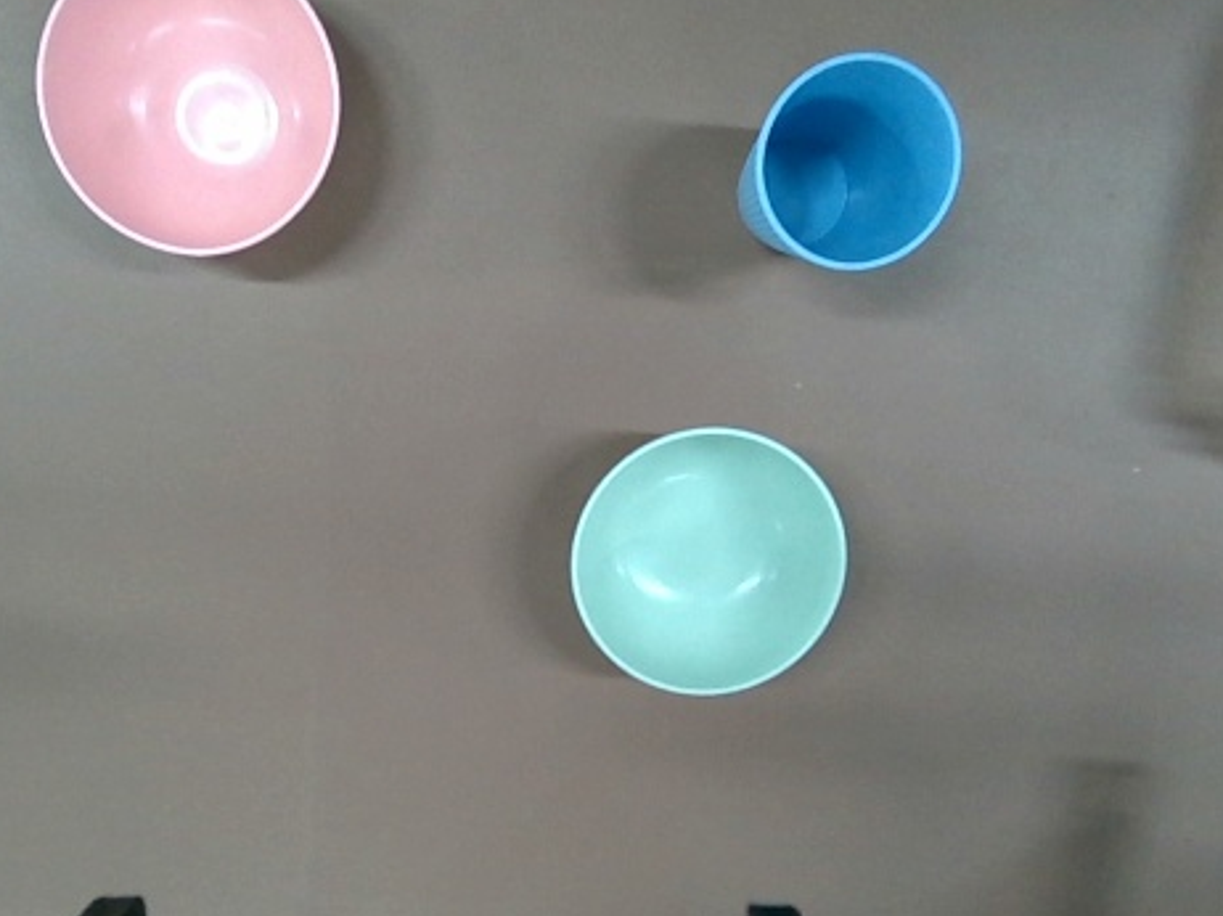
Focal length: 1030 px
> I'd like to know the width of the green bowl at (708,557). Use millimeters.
Approx. 134 mm
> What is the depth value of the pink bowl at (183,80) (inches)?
Approx. 19.2 in
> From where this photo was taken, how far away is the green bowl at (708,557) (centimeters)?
Approx. 55.0 cm
